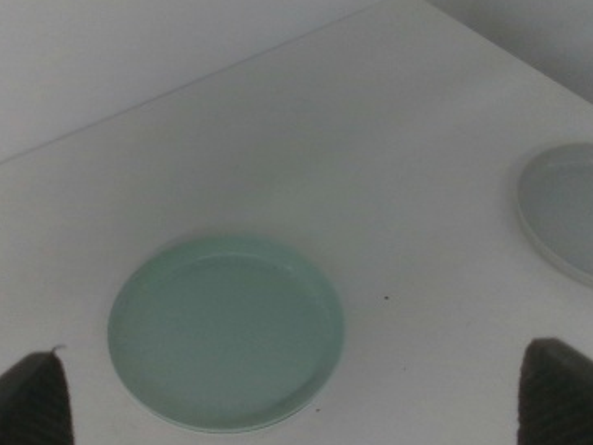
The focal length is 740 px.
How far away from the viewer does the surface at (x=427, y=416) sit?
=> Roughly 555 mm.
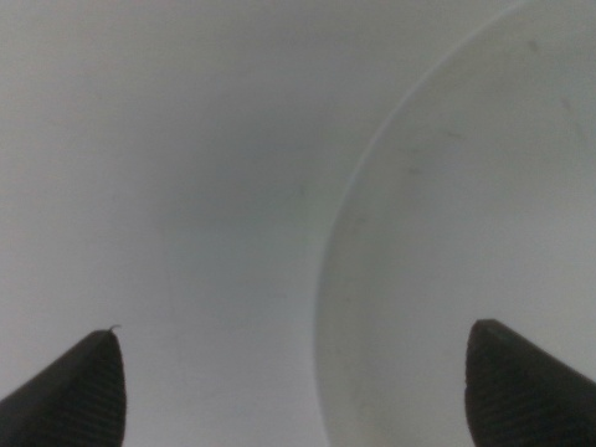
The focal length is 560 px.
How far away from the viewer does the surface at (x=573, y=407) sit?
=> Roughly 82 mm.
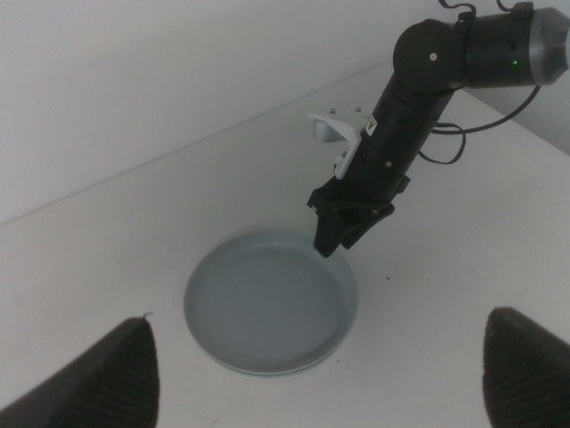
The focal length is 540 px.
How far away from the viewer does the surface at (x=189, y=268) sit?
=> Roughly 632 mm.
